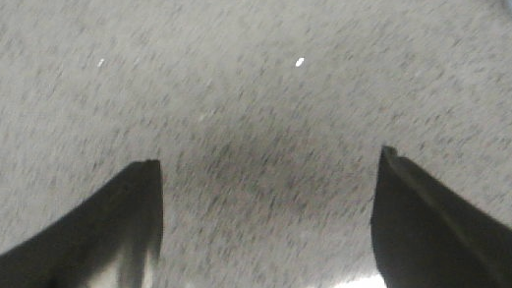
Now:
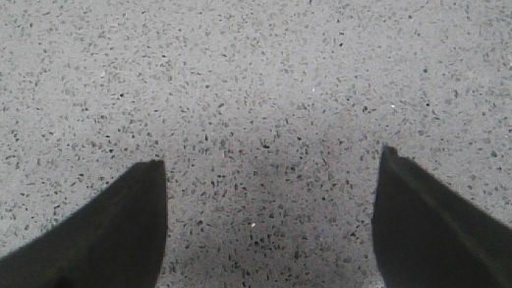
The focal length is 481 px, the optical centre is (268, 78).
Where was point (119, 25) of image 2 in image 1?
hidden
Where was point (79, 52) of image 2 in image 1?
out of view
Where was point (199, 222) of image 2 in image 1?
out of view
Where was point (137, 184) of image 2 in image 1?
on the gripper
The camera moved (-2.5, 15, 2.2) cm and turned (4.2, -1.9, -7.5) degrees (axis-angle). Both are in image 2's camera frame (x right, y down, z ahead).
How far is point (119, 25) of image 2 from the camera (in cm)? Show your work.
Same point in image 1: hidden, so can't triangulate
Estimated depth ≈ 27.6 cm
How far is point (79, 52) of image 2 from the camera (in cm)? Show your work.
Same point in image 1: out of view, so can't triangulate
Estimated depth ≈ 27.1 cm
